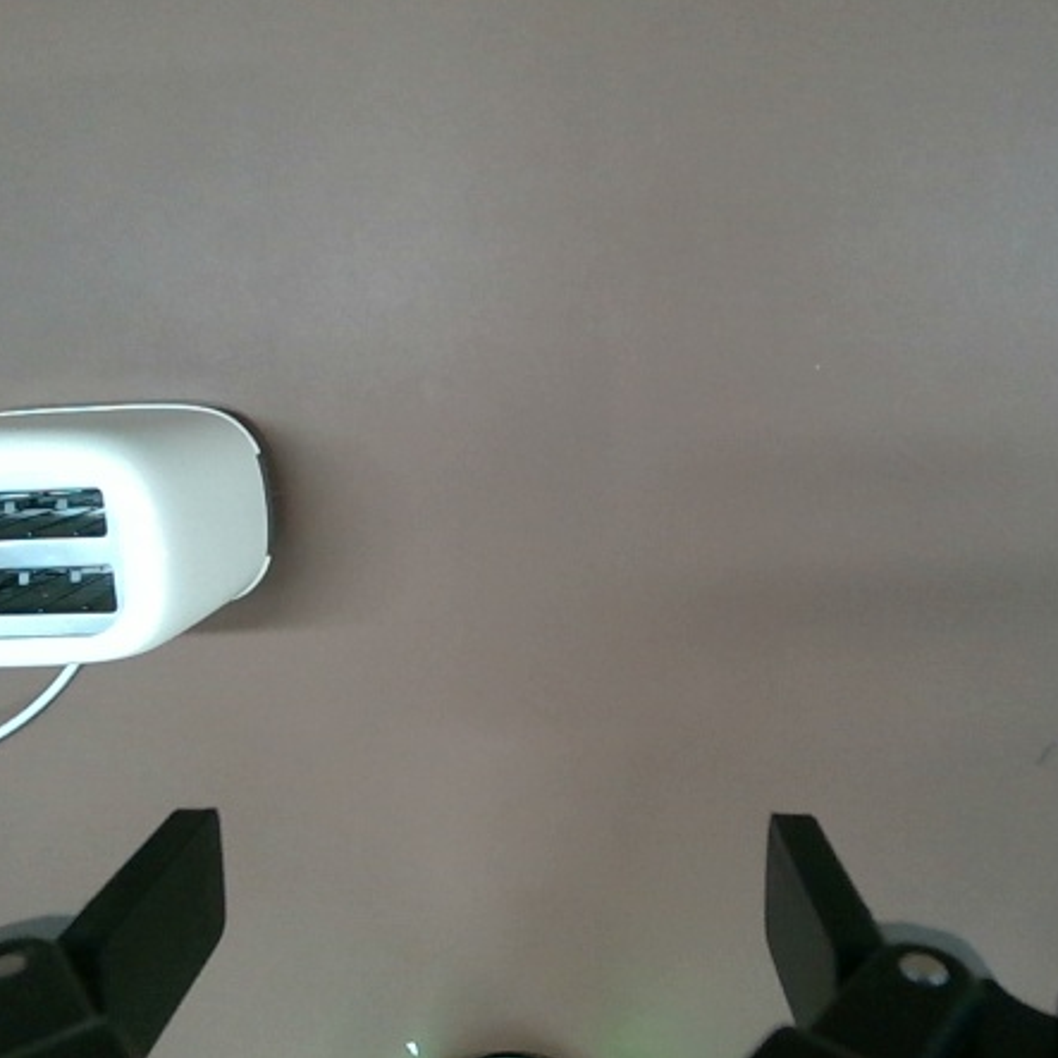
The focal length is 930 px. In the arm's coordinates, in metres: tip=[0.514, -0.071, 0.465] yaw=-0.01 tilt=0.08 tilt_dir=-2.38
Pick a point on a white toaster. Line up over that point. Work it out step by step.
White toaster: pixel (20, 545)
Where the gripper would land: (577, 510)
Gap right in the picture ≈ -0.300 m
Gap up in the picture ≈ 0.005 m (measured parallel to the ground, though from here the point appears below the landing spot)
Picture right, in the arm's axes = (cos(yaw), sin(yaw)) = (cos(-0.01), sin(-0.01)) = (1.000, -0.010)
Picture up, in the arm's axes = (-sin(yaw), cos(yaw)) = (0.010, 1.000)
Move = gap right × picture right + gap up × picture up = -0.300 × (1.000, -0.010) + 0.005 × (0.010, 1.000) = (-0.300, 0.008) m
New position = tip + move = (0.514, -0.071) + (-0.300, 0.008) = (0.214, -0.063) m
Length of the move = √((-0.300)² + 0.008²) = 0.300 m
Lined up before the move (within 0.02 m)? 0.300 ≥ 0.02, so no
